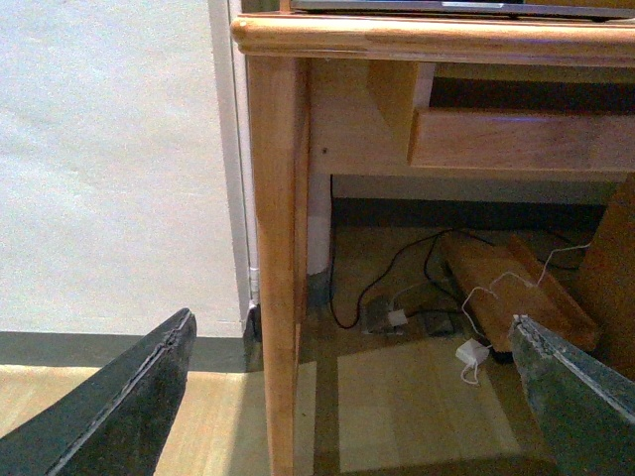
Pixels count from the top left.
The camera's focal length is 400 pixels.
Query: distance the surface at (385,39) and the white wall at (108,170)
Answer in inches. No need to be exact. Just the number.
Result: 22
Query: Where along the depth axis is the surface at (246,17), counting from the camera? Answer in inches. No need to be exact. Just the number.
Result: 11
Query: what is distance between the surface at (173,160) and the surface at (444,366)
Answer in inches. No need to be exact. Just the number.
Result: 30
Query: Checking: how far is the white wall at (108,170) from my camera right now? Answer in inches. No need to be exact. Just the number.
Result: 26
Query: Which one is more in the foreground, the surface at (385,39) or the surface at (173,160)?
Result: surface at (385,39)
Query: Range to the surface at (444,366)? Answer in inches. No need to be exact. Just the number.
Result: 37
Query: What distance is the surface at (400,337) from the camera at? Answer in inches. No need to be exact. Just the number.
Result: 40
